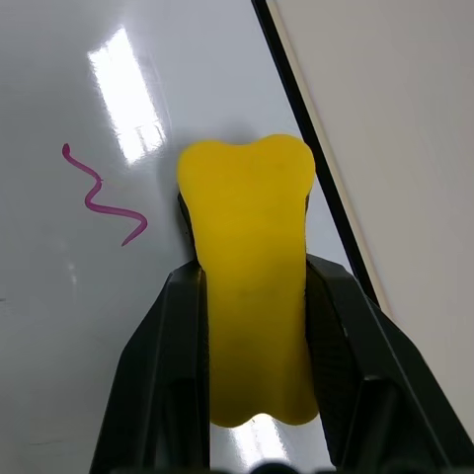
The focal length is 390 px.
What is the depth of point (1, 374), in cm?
10.6
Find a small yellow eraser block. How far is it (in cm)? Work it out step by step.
Position in the image: (244, 192)
Opposite edges: (245, 145), (253, 414)
Size in the image = sqrt((253 - 245)^2 + (414 - 145)^2) = 269 px
Real size: about 6.3 cm
Distance from the camera = focal length * real size / size in the image = 390 * 6.3 / 269 = 9.1 cm
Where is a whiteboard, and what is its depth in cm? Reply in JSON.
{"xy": [27, 295], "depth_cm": 10.8}
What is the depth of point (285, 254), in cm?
8.9
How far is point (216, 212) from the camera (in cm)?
9.1
